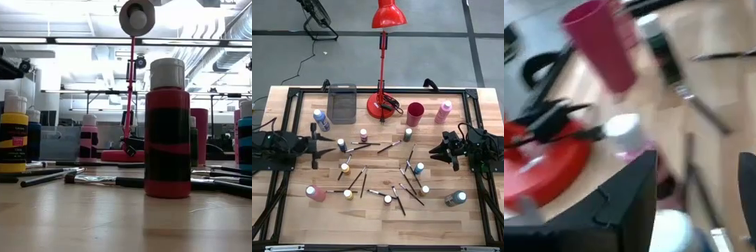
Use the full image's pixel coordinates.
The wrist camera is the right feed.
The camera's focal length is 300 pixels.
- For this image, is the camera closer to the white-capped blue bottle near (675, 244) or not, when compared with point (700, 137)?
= Yes
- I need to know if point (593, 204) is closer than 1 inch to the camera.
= No
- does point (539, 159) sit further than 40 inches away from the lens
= No
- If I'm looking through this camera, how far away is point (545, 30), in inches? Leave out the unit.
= 168
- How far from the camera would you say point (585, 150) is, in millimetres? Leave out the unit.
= 399
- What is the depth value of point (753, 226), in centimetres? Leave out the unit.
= 9
